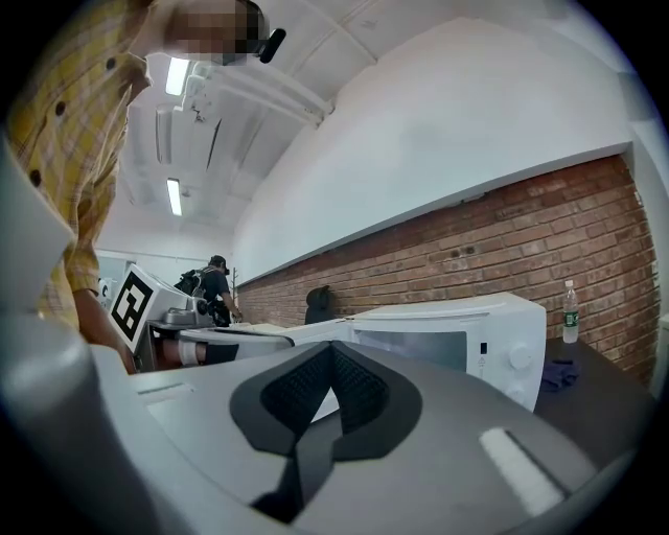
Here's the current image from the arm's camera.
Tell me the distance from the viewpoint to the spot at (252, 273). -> Along the camera's viewing axis, the spot at (252, 273) is 2388 millimeters out.
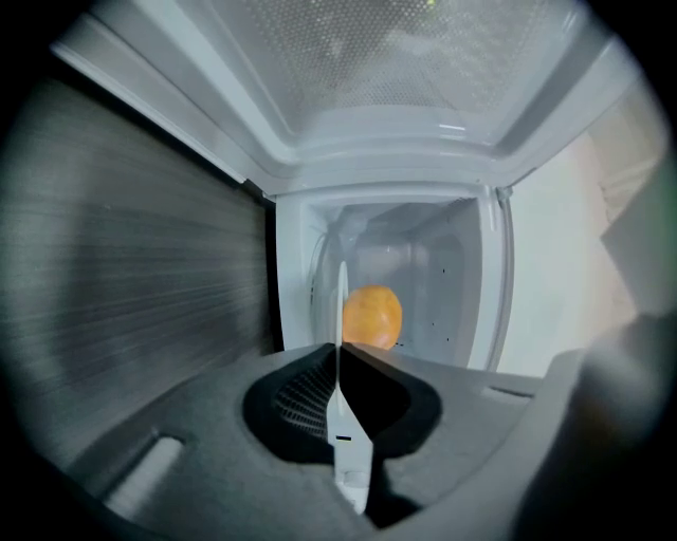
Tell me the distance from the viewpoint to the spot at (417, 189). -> Along the camera's viewing axis, the spot at (417, 189) is 137 millimeters out.
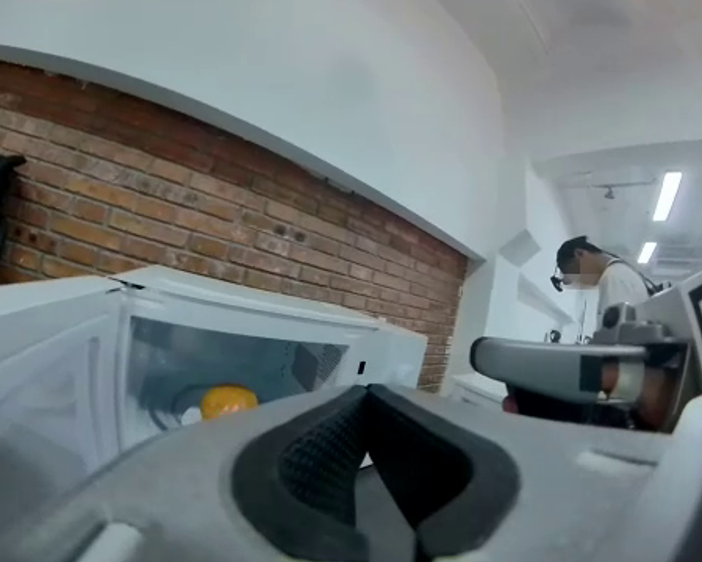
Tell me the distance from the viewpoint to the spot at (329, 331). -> Along the camera's viewing axis, the spot at (329, 331) is 331 millimeters out.
